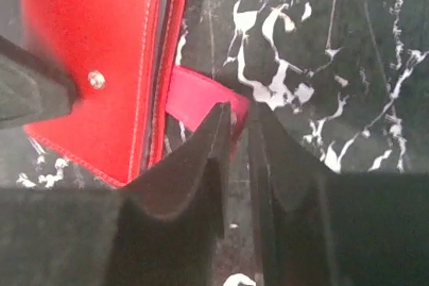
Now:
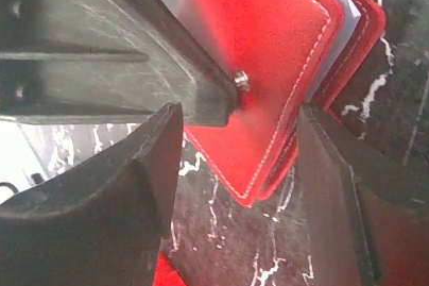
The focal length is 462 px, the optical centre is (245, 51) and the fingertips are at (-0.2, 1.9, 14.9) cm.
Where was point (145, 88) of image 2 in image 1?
out of view
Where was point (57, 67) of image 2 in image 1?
out of view
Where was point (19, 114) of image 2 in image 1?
out of view
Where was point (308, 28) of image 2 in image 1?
[136, 9]
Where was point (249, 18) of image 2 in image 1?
[81, 19]
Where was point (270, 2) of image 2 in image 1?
[97, 0]
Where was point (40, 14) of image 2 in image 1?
out of view
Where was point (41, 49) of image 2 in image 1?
out of view
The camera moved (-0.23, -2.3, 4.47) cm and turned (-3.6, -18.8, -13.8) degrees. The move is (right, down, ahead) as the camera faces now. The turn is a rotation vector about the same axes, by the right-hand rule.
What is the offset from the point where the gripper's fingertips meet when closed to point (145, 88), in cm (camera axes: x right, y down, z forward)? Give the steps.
Match in image 1: out of view, so can't triangulate
Depth by eye: about 15.9 cm
Right of the camera = (x - centre x) * depth / focal length = (145 - 245) * 15.9 / 462 = -3.4 cm
Down from the camera = (y - centre y) * depth / focal length = (88 - 51) * 15.9 / 462 = 1.3 cm
From the fingertips = (right, down, depth) - fingertips = (-3.4, 1.3, 15.9) - (-0.2, 1.9, 14.9) = (-3.2, -0.6, 1.0) cm
Between the fingers? maybe
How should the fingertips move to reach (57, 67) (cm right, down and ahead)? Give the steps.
Match in image 1: out of view, so can't triangulate
Depth by eye: about 16.0 cm
Right of the camera = (x - centre x) * depth / focal length = (57 - 245) * 16.0 / 462 = -6.5 cm
Down from the camera = (y - centre y) * depth / focal length = (67 - 51) * 16.0 / 462 = 0.6 cm
From the fingertips = (right, down, depth) - fingertips = (-6.5, 0.6, 16.0) - (-0.2, 1.9, 14.9) = (-6.3, -1.3, 1.1) cm
Between the fingers? no
